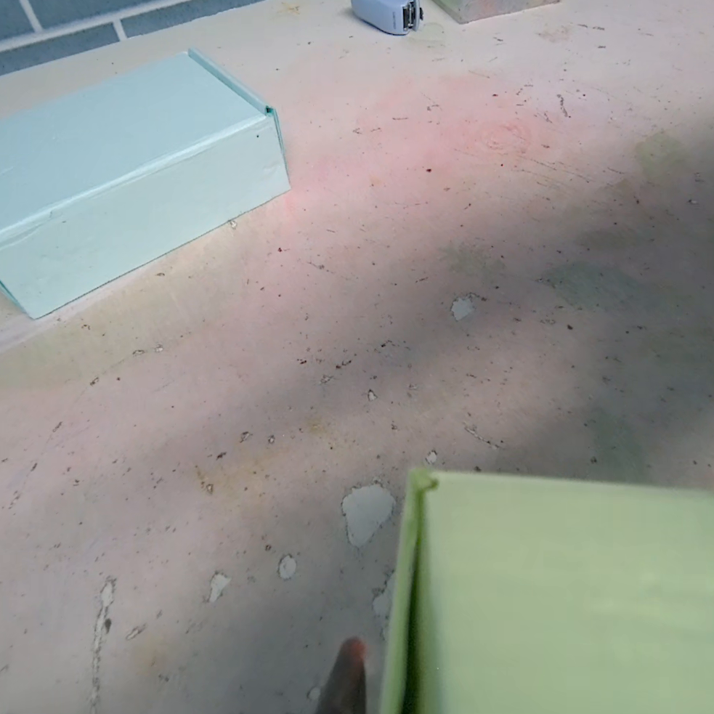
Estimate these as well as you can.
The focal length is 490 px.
Operator: In this wrist-cam shot, is the finished light blue box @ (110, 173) on the left or the right side of the fingers?
Robot: left
Operator: Forward distance along the gripper's pointing direction, fingertips to the finished light blue box (cm)? Roughly is fine.
Robot: 19 cm
Operator: Up-down offset from the TCP line to the finished light blue box, per the wrist camera (cm)? Roughly is fine.
Robot: up 6 cm
